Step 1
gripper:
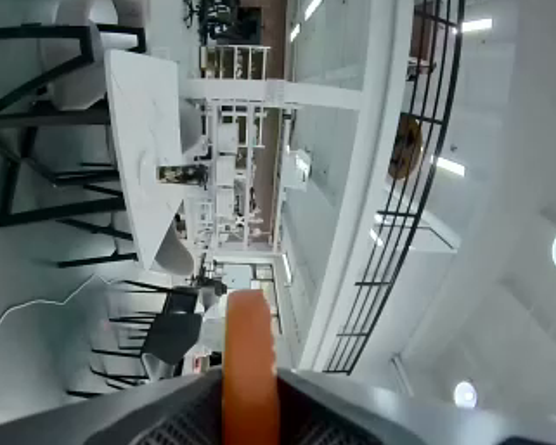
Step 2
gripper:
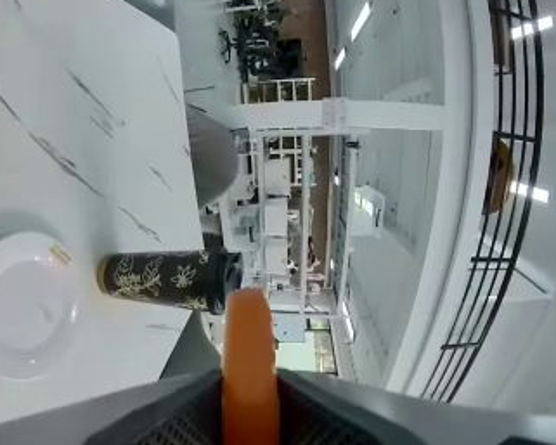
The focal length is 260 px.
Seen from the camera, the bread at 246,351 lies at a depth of 0.096 m.
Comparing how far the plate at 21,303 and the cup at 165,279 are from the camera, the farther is the cup.
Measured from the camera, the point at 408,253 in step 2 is 2.882 m away.
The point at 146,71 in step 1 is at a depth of 0.714 m.
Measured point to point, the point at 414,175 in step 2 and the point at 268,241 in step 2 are 1.915 m apart.
